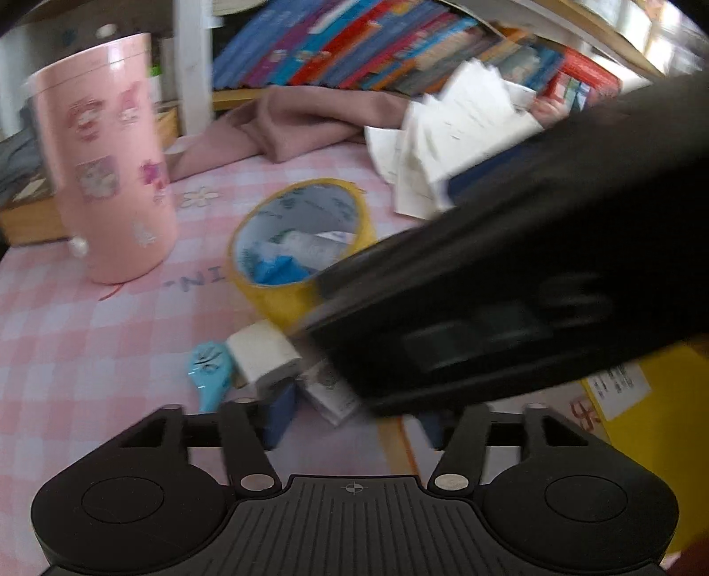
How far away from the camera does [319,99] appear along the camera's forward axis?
348 millimetres

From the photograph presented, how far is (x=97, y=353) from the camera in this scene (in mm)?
160

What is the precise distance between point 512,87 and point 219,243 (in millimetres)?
537

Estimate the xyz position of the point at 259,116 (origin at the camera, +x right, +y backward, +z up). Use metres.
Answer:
(-0.117, -0.341, 0.229)

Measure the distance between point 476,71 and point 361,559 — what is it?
21.89 inches

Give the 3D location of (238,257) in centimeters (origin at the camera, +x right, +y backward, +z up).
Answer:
(-6.5, -17.5, 2.7)

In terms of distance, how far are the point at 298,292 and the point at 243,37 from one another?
467mm

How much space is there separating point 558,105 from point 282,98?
50.0 cm

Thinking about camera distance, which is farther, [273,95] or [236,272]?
[273,95]

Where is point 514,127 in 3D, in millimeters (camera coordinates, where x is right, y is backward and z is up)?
(258, -439, 292)

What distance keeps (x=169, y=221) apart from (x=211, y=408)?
0.479ft

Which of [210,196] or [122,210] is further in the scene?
[210,196]

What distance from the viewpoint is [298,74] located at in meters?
0.42

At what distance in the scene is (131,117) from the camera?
13.5cm

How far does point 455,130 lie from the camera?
387mm

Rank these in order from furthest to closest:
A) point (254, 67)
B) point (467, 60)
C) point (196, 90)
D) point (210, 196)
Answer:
1. point (467, 60)
2. point (254, 67)
3. point (196, 90)
4. point (210, 196)

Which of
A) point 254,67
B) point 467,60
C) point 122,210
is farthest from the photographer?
point 467,60

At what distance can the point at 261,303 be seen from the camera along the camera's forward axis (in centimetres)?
16.0

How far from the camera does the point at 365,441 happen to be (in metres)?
0.16

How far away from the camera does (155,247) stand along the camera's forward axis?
20.3cm

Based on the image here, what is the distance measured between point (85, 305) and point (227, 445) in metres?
0.20

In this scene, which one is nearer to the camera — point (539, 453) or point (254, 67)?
point (539, 453)

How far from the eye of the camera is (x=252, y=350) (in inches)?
6.17
